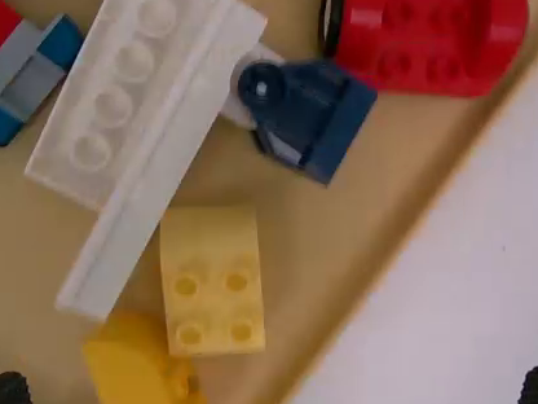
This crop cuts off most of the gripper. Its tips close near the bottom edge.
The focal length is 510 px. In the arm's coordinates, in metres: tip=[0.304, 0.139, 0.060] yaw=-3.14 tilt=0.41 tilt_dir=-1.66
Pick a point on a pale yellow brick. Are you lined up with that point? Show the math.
Pale yellow brick: pixel (214, 282)
Going straight down, the gripper lands at: (267, 310)
Offset right in the image: about -0.018 m
Offset up in the image: about 0.010 m
Image right, in the arm's axes = (cos(yaw), sin(yaw)) = (cos(-3.14), sin(-3.14)) = (-1.000, -0.002)
Image up, in the arm's axes = (-sin(yaw), cos(yaw)) = (0.002, -1.000)
Move = offset right * image right + offset up * image up = -0.018 * (-1.000, -0.002) + 0.010 * (0.002, -1.000) = (0.018, -0.010) m
Goal = tip + move = (0.304, 0.139) + (0.018, -0.010) = (0.322, 0.129) m
Distance to move = sqrt(0.018^2 + (-0.010)^2) = 0.021 m
Lined up (within 0.02 m)? 0.021 >= 0.02, so no
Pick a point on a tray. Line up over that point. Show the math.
Tray: pixel (348, 268)
Going straight down, the gripper lands at: (267, 310)
Offset right in the image: about 0.030 m
Offset up in the image: about 0.011 m
Image right, in the arm's axes = (cos(yaw), sin(yaw)) = (cos(-3.14), sin(-3.14)) = (-1.000, -0.002)
Image up, in the arm's axes = (-sin(yaw), cos(yaw)) = (0.002, -1.000)
Move = offset right * image right + offset up * image up = 0.030 * (-1.000, -0.002) + 0.011 * (0.002, -1.000) = (-0.030, -0.011) m
Goal = tip + move = (0.304, 0.139) + (-0.030, -0.011) = (0.274, 0.128) m
Distance to move = sqrt((-0.030)^2 + (-0.011)^2) = 0.032 m
Lined up already (within 0.02 m)? 0.032 >= 0.02, so no
